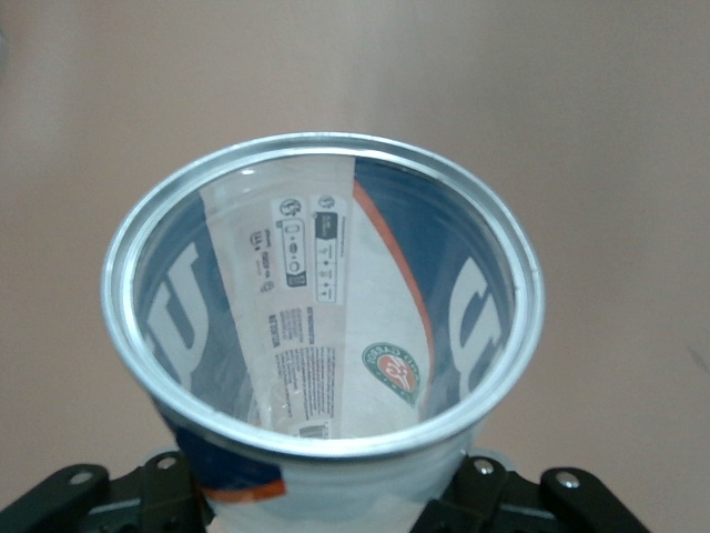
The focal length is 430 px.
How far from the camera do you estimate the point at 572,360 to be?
35.5cm

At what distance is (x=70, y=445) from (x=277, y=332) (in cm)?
32.0

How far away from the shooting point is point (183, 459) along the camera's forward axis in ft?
0.369

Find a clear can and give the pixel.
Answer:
[323, 301]

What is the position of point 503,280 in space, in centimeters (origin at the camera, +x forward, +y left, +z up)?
(11.2, -3.8, -0.2)

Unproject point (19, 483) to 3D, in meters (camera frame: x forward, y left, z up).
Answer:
(0.370, 0.293, -0.184)

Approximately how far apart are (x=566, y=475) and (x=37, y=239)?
1.391 feet

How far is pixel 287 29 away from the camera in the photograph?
35.4 centimetres

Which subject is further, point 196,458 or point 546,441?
point 546,441

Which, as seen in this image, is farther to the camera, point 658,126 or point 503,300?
point 658,126

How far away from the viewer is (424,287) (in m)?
0.150

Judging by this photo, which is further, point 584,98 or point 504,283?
point 584,98

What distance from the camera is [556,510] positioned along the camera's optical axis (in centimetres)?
9.7

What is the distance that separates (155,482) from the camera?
10.4 cm

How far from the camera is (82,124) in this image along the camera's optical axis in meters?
0.361

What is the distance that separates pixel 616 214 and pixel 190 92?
36.7cm

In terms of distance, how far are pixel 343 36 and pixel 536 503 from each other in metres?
0.359

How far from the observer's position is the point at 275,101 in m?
0.354
